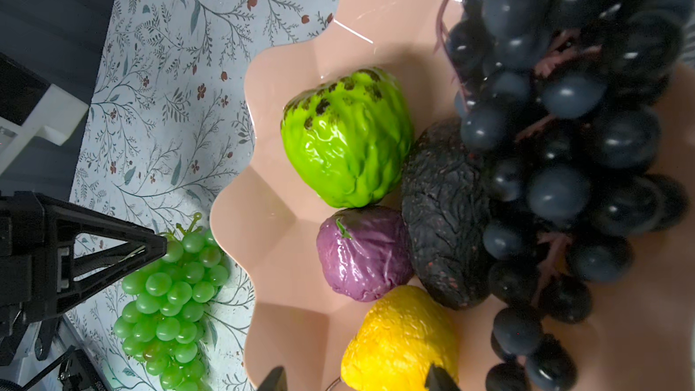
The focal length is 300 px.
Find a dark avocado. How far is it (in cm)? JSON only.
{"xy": [441, 213], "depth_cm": 13.8}
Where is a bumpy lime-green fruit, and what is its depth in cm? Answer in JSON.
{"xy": [347, 140], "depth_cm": 14.2}
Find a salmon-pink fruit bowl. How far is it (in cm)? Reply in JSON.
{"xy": [281, 213], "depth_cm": 20.9}
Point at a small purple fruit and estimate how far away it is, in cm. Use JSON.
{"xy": [363, 254], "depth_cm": 15.5}
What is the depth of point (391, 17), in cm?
16.7
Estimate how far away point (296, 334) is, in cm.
19.0
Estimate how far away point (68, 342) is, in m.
0.465
